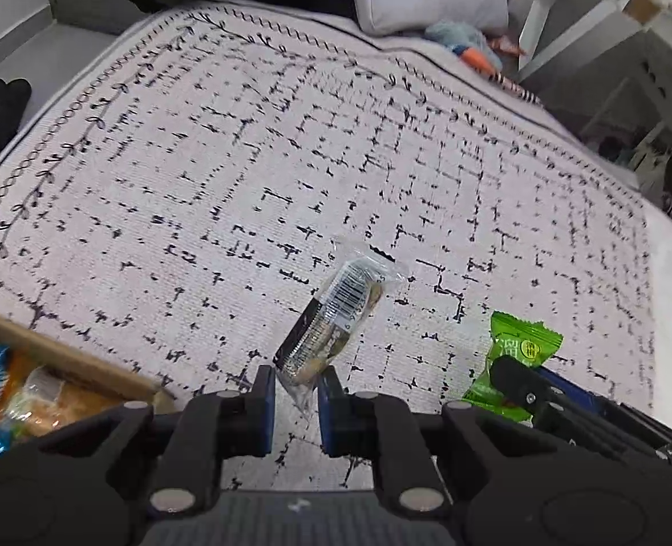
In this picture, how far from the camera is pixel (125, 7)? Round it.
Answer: 99 centimeters.
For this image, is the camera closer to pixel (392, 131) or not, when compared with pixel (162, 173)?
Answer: No.
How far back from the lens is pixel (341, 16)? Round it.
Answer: 44 centimeters.
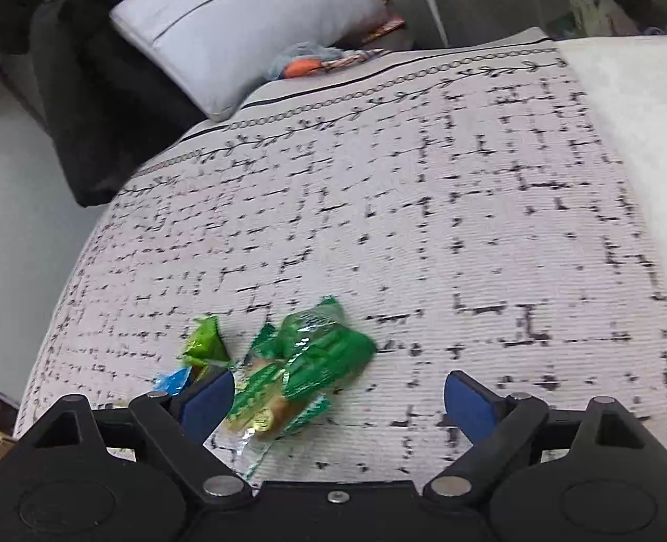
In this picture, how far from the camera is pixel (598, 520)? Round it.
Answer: 4 centimeters.
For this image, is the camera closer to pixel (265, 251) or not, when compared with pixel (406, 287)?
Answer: No.
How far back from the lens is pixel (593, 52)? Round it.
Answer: 27 centimeters.
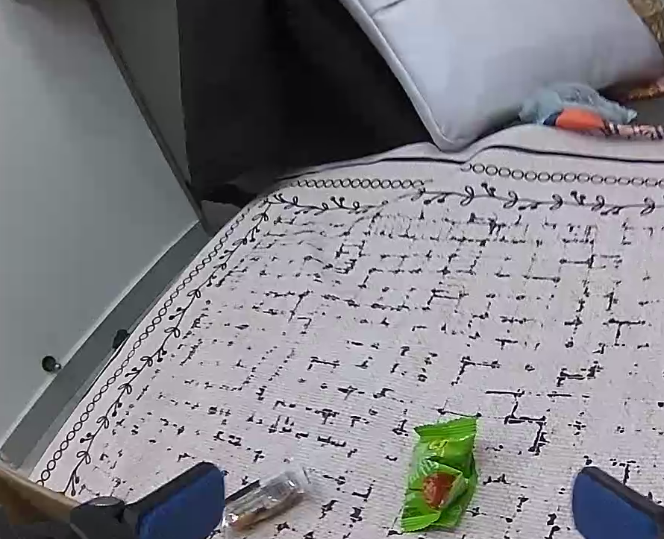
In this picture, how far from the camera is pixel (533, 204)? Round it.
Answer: 44 centimeters.
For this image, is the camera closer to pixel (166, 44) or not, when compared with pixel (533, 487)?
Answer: No.
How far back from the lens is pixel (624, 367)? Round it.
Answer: 29 centimeters.
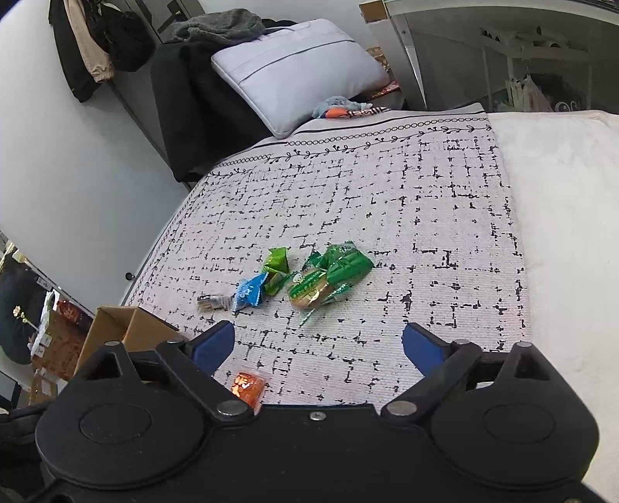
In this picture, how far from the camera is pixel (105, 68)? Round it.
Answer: 83 centimeters.
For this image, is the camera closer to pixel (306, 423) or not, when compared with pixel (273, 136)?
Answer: Yes.
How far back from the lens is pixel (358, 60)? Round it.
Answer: 63 centimeters.
